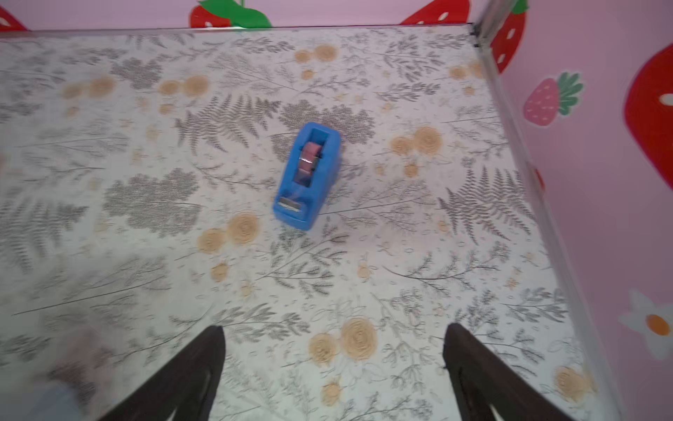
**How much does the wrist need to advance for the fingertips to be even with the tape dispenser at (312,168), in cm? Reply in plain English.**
Along the gripper's pointing direction, the tape dispenser at (312,168) lies ahead of the fingertips by 20.3 cm.

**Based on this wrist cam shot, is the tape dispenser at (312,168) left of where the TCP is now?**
yes

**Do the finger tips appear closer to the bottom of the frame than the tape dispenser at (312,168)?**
Yes.

